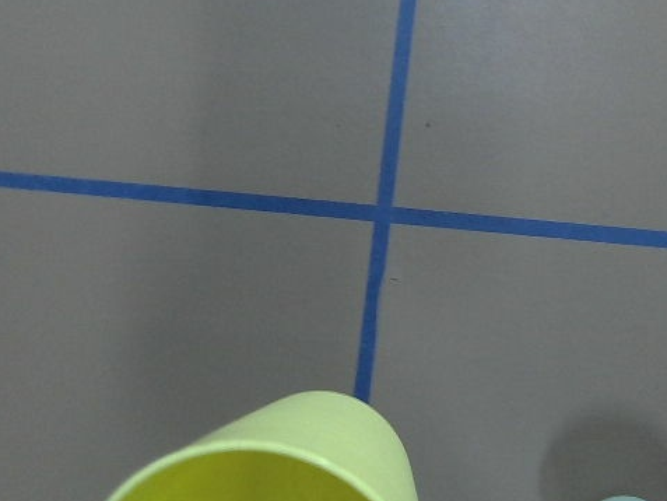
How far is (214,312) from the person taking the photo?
1.304 ft

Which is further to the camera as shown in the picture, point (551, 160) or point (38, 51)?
point (38, 51)

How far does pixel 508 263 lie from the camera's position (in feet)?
1.26

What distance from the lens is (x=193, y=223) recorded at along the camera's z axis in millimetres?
400

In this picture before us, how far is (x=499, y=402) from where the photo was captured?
15.06 inches

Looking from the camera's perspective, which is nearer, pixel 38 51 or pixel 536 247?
pixel 536 247

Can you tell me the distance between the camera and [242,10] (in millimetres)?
400

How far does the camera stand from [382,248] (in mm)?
390

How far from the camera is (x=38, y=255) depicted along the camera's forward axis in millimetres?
407

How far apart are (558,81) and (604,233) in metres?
0.10

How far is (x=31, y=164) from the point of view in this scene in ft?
1.34

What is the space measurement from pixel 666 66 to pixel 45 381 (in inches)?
16.66

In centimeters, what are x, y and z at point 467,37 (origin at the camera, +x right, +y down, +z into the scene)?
(8.3, -13.2, 38.8)

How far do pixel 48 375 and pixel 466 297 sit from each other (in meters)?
0.26

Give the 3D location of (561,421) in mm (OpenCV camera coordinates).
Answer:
(135, 101, 379)

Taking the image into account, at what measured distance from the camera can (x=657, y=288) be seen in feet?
1.23

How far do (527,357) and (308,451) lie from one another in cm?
26.2

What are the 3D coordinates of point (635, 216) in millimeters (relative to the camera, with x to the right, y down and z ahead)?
(182, -20, 378)

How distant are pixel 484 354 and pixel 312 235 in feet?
0.41

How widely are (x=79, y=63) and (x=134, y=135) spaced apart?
5.8cm
